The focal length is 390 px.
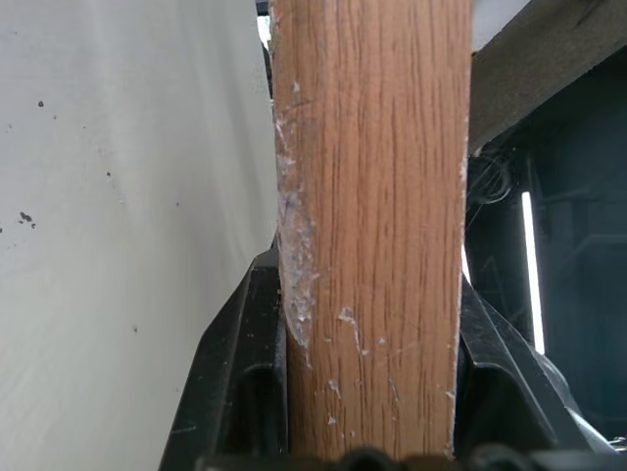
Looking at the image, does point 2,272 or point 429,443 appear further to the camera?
point 2,272

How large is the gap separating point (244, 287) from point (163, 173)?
19.2 centimetres

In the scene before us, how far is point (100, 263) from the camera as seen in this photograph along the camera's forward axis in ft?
0.59

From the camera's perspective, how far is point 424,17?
53 mm

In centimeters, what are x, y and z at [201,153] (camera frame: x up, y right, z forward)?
(6.4, -8.7, 29.7)

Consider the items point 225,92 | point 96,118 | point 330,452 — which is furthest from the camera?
point 225,92

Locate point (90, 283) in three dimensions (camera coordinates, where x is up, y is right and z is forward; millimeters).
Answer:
(-21, -100, 171)

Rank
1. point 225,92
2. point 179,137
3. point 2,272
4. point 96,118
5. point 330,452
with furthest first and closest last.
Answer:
point 225,92 → point 179,137 → point 96,118 → point 2,272 → point 330,452

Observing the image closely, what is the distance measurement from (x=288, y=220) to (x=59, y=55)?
0.516 ft

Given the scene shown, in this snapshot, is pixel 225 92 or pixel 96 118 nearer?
pixel 96 118

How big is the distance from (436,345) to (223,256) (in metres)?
0.29

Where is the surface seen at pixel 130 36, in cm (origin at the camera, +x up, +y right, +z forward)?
(10.8, -9.9, 20.6)

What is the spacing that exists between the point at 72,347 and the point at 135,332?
0.146ft

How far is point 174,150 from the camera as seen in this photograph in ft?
0.84

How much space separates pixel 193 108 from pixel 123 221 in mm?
124

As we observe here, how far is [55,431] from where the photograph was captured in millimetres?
145

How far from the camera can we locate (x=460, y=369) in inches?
2.39

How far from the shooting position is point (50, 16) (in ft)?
0.50

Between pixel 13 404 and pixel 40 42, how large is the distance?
0.13 meters

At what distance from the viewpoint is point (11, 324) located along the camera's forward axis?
13.1cm

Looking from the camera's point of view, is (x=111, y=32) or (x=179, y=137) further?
(x=179, y=137)

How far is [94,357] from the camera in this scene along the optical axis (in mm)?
170

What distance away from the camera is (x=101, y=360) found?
0.570 ft
